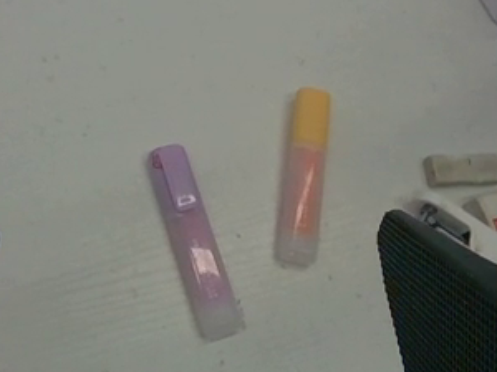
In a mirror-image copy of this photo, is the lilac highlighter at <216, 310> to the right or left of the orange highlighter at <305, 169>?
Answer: Right
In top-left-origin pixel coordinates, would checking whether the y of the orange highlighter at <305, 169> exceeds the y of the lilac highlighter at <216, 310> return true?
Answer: No
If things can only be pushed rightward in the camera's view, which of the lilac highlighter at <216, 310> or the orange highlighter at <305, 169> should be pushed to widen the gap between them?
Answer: The orange highlighter
